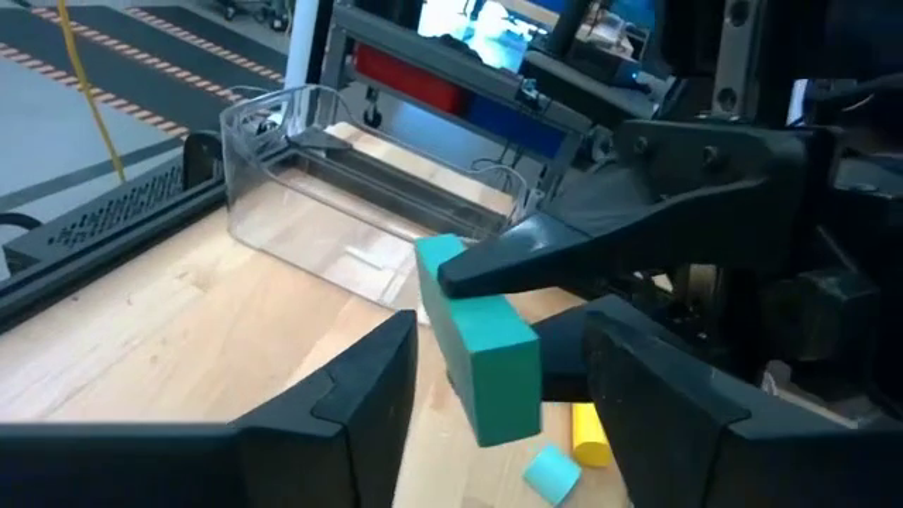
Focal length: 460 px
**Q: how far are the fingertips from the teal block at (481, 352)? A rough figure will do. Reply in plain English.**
The distance separating the teal block at (481, 352) from the fingertips is 2 centimeters.

